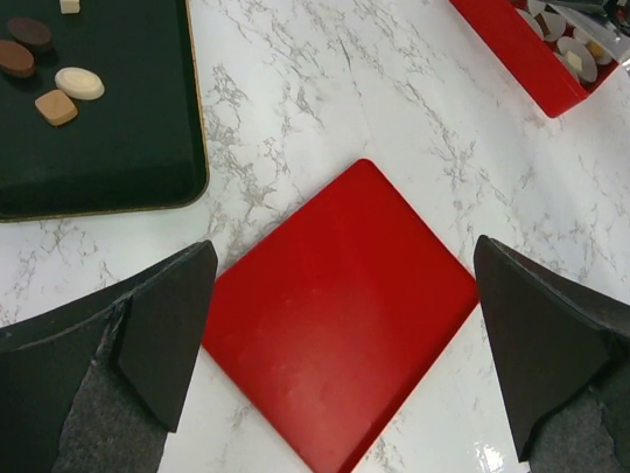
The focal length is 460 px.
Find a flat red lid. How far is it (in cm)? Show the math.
Position in the image: (341, 315)
Edge pixels: (252, 402), (438, 239)
Size in the image = sqrt((438 - 252)^2 + (402 - 239)^2) = 247 px
Physical size: about 24.7 cm
Distance from the camera = focal length * physical size / size in the image = 460 * 24.7 / 247 = 46.0 cm
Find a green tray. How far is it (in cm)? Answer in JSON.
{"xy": [155, 54], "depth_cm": 45.5}
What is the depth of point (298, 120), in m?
0.491
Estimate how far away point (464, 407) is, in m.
0.452
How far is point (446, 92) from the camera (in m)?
0.586
